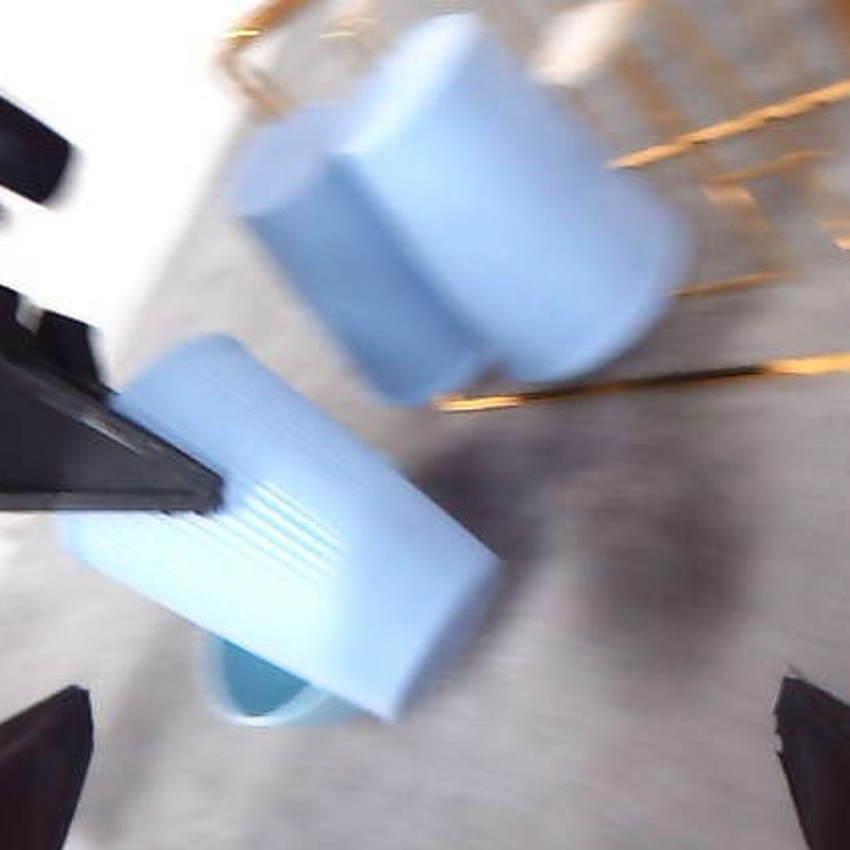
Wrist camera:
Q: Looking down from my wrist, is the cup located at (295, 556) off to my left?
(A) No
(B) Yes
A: (B) Yes
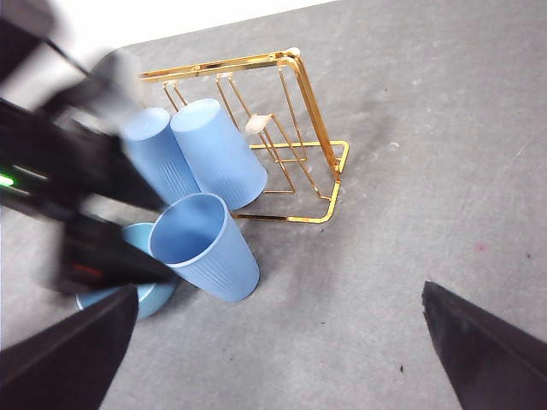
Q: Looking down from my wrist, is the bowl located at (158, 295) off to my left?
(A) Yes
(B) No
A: (A) Yes
